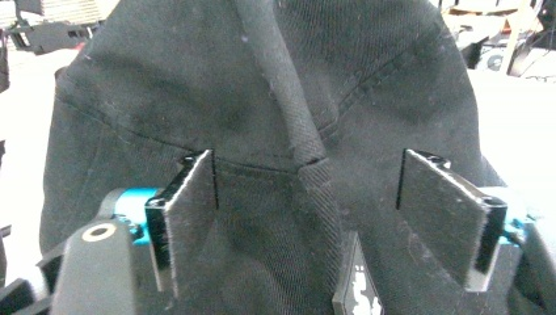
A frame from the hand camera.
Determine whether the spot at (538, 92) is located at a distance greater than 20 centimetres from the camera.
Yes.
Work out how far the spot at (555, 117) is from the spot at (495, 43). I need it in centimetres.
149.7
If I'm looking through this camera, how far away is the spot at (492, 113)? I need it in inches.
11.5
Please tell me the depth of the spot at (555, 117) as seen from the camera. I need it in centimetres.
27.1
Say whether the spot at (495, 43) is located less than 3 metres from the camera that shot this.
Yes.
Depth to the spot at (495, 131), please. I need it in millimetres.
264
